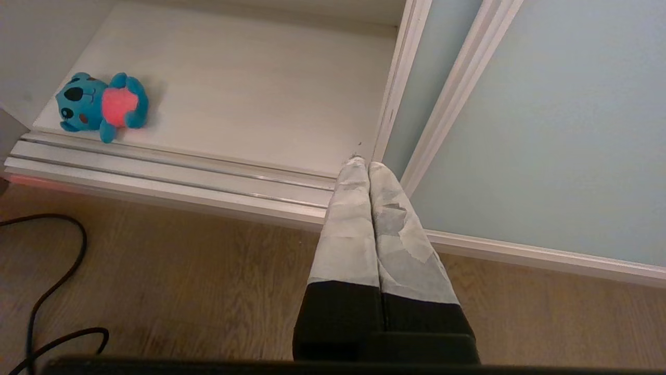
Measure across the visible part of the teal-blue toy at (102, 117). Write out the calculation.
Physical size ≈ 12.6 cm
Endpoints: (102, 81), (102, 140)
Apparent size = 140 - 81 = 59 px
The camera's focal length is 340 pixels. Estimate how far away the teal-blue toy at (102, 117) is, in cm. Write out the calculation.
Distance from the camera = focal length * physical size / apparent size = 340 * 12.6 / 59 = 72.6 cm
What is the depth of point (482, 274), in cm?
74.1
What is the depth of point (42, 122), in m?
0.745
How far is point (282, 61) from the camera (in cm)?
85.2
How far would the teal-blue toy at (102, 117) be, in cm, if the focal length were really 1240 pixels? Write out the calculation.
Distance from the camera = focal length * physical size / apparent size = 1240 * 12.6 / 59 = 264.8 cm
